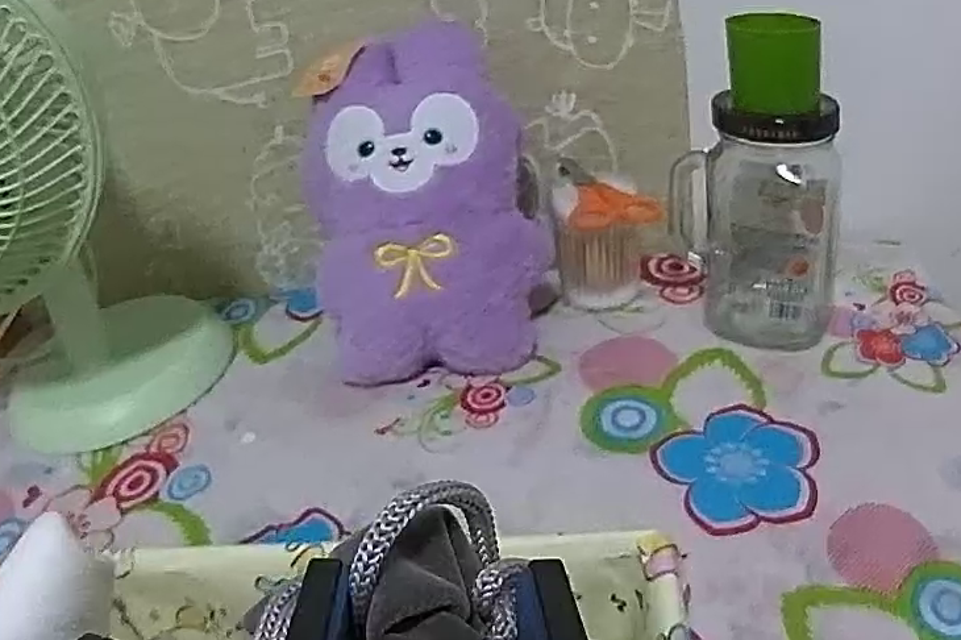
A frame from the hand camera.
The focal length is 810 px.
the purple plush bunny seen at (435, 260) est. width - 12.0 cm
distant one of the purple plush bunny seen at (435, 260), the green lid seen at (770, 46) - the purple plush bunny
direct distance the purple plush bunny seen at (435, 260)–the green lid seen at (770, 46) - 21.7 cm
